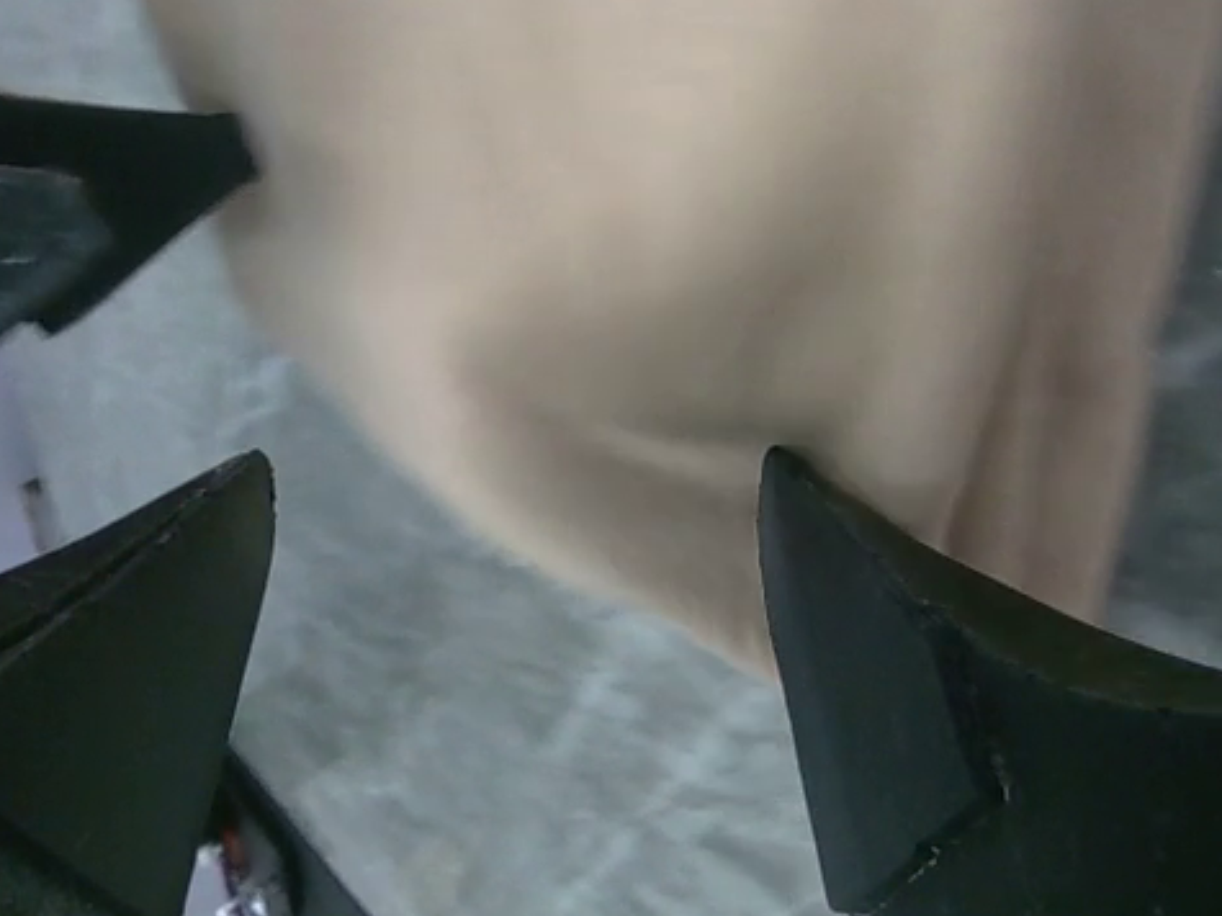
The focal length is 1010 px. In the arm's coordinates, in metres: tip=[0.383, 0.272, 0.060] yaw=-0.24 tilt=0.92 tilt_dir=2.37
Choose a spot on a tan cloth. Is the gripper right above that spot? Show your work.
Tan cloth: pixel (719, 99)
Spot straight below the gripper: (638, 418)
Error right in the image ≈ 0.012 m
Error up in the image ≈ 0.053 m
Image right, in the arm's axes = (cos(yaw), sin(yaw)) = (cos(-0.24), sin(-0.24)) = (0.971, -0.238)
Image up, in the arm's axes = (-sin(yaw), cos(yaw)) = (0.238, 0.971)
Move = error right × image right + error up × image up = 0.012 × (0.971, -0.238) + 0.053 × (0.238, 0.971) = (0.024, 0.049) m
New position = tip + move = (0.383, 0.272) + (0.024, 0.049) = (0.407, 0.321) m
Length of the move = √(0.024² + 0.049²) = 0.055 m
Lined up (within 0.02 m)? 0.055 ≥ 0.02, so no
